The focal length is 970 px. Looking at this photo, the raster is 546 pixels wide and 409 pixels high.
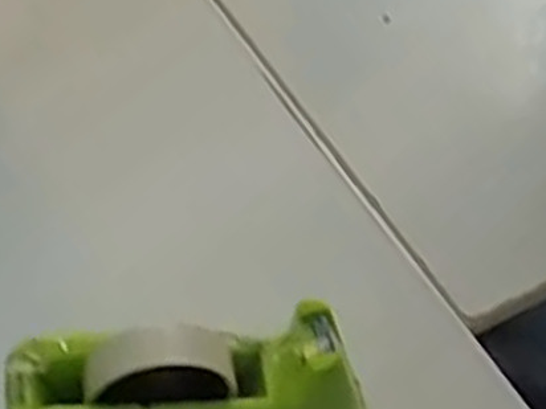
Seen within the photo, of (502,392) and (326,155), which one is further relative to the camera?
(326,155)

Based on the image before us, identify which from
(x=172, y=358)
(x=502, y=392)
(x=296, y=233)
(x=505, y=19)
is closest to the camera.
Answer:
(x=172, y=358)

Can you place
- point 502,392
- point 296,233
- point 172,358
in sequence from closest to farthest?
point 172,358
point 502,392
point 296,233

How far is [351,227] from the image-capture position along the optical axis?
72.5 centimetres

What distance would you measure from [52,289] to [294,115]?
0.792ft

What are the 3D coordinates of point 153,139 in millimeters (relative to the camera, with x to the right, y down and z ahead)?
(-101, -54, 822)

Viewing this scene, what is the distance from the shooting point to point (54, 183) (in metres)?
0.819

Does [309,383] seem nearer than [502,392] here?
Yes

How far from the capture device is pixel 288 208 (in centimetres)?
75.7

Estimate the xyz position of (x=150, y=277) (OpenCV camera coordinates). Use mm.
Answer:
(-99, 59, 783)

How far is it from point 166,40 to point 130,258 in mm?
212

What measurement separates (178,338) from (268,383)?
0.202ft

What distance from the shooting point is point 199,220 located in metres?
0.786

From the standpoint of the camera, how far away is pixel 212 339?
553 millimetres

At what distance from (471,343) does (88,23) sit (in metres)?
0.621

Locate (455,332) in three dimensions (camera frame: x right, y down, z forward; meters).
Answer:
(0.124, 0.088, 0.652)

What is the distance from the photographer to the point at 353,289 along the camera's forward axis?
706 mm

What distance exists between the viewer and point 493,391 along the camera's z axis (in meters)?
0.630

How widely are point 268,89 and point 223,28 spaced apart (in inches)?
3.33

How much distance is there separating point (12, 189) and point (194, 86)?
175 mm

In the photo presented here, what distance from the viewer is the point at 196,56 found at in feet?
2.769

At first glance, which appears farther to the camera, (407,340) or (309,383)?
(407,340)

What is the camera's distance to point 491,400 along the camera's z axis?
2.063 feet
